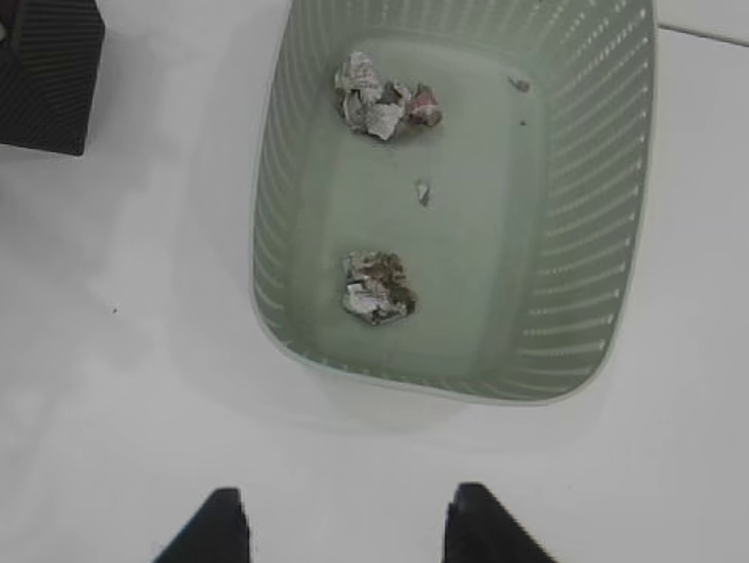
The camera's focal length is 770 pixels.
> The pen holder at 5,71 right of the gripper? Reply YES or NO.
NO
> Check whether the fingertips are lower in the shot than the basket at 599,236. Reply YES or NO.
YES
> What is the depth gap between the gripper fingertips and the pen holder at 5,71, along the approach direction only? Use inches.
8.7
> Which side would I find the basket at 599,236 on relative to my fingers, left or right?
right
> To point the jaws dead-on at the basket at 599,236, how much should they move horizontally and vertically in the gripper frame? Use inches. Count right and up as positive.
[4.7, -1.0]
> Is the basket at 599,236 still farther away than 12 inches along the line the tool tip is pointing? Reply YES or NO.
NO
